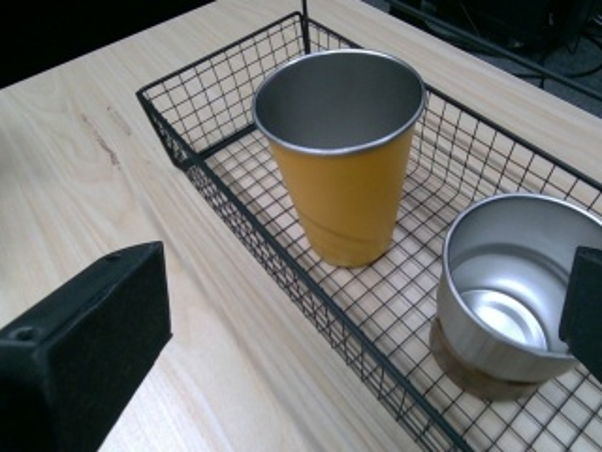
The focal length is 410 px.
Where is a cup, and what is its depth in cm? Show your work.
Location: (341, 98)
Edges: (306, 234), (352, 49)
Apparent span = √((352 - 306)² + (234 - 49)²) = 191 px
Real span ≈ 10.9 cm
Distance = focal length × real span / apparent span = 410 × 10.9 / 191 = 23.4 cm
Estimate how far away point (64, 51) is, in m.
0.56
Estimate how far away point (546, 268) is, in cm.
21.7
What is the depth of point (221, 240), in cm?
29.6
